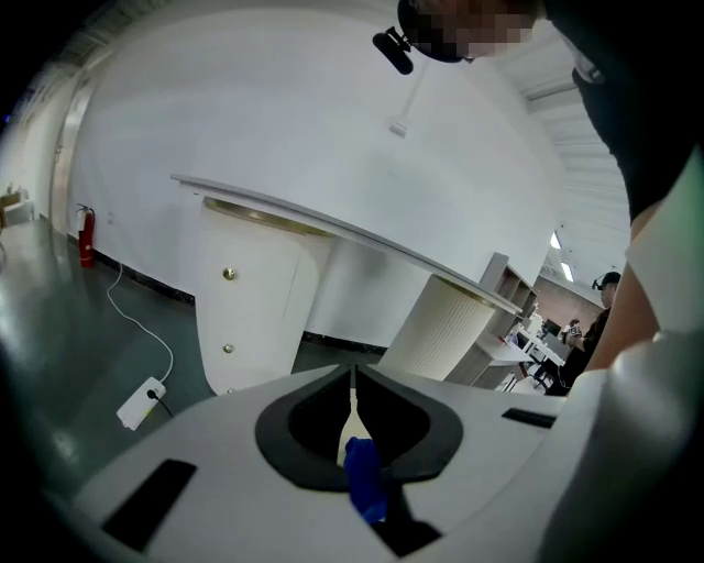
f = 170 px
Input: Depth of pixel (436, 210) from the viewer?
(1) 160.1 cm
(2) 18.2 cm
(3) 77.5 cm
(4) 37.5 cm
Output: (3) 77.5 cm
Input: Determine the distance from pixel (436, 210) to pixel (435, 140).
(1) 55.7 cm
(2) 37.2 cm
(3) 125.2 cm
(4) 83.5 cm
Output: (2) 37.2 cm
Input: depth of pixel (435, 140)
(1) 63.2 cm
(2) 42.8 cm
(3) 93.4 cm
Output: (1) 63.2 cm
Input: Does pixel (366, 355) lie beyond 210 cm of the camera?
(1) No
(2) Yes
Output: (1) No
